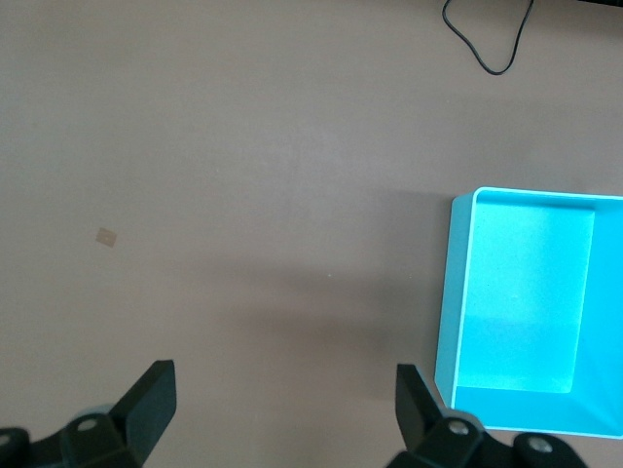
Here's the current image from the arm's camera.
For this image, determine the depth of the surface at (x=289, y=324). 591mm from the camera.
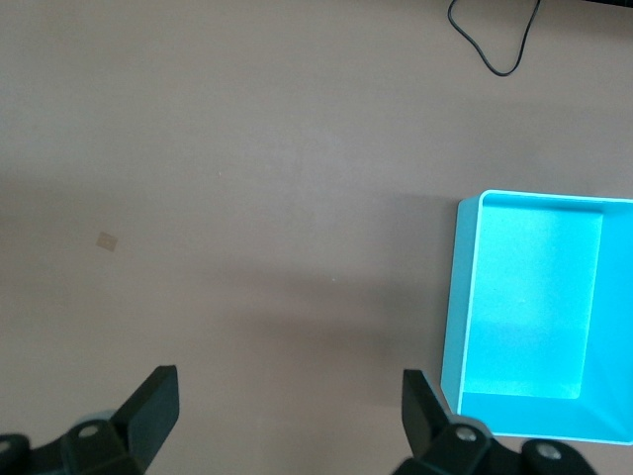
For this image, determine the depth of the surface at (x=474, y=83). 564mm from the camera.
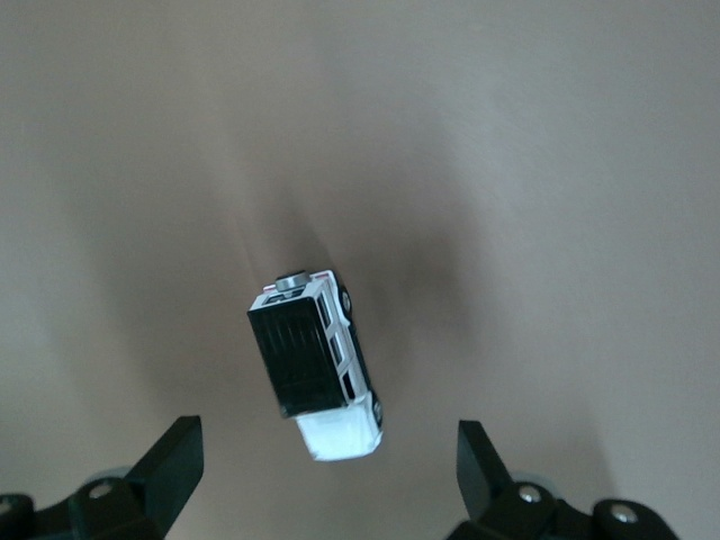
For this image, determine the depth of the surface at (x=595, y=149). 246mm from the camera.
